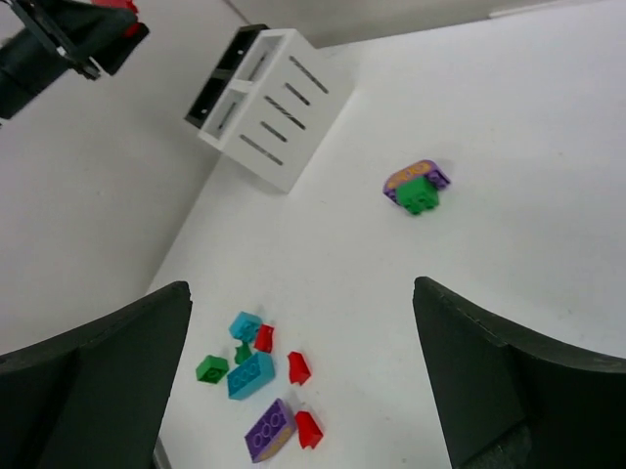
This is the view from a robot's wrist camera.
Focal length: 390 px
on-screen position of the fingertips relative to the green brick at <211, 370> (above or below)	above
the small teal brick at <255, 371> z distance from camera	46 cm
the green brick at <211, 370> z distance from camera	51 cm
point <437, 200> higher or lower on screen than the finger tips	higher
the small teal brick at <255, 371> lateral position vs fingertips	left: 6 cm
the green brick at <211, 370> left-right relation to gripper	left
